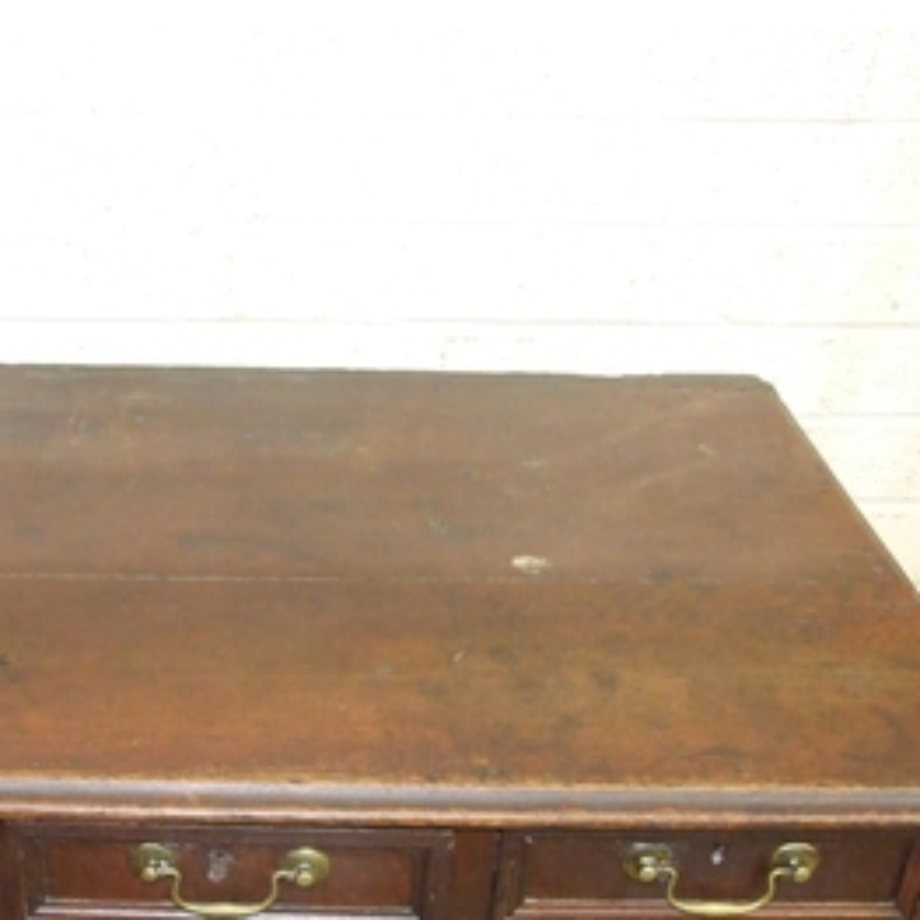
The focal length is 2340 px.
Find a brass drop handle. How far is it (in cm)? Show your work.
Pixel: (225, 911)
Endpoints: (131, 869), (323, 879)
Size in pixels = √((323 - 131)² + (879 - 869)²) = 192 px
Real size ≈ 11.9 cm
Distance = focal length × real size / size in pixels = 2340 × 11.9 / 192 = 145.0 cm
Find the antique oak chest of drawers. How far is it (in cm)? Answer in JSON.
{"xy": [236, 855], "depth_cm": 144.7}
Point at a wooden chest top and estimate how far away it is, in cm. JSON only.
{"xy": [236, 603], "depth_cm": 155.3}
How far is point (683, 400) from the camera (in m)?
1.81
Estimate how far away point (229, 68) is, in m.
1.80
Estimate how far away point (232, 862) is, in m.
1.45
